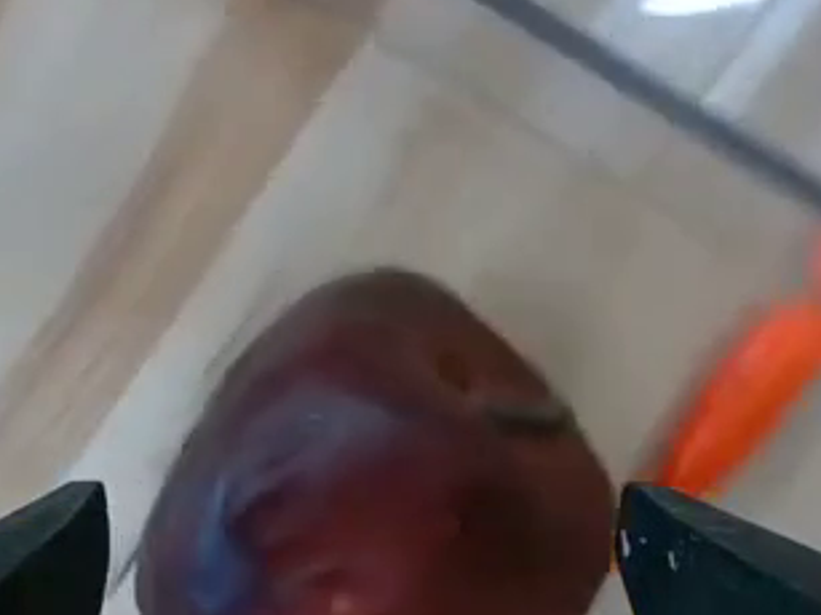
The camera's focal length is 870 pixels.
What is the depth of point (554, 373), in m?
0.158
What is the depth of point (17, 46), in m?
0.153
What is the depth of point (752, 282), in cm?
15.3
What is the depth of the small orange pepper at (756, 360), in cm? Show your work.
Real span ≈ 1.5 cm
Edge pixels: (730, 341), (800, 394)
Apparent span = √((800 - 730)² + (394 - 341)²) = 88 px
Distance = focal length × real span / apparent span = 870 × 1.5 / 88 = 14.8 cm
